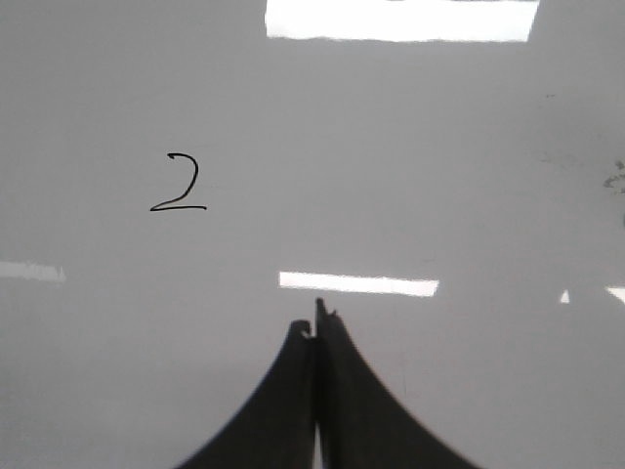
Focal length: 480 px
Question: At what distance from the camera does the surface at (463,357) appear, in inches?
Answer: Approx. 14.4 inches.

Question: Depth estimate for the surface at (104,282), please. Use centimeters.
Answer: Approx. 38.2 centimeters.

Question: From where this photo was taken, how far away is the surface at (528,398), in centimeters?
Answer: Approx. 35.9 centimeters.

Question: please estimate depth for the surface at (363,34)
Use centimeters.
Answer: Approx. 43.7 centimeters.

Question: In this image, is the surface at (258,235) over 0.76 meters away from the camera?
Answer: No.

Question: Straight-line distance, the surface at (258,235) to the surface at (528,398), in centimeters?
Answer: Approx. 23.8 centimeters.

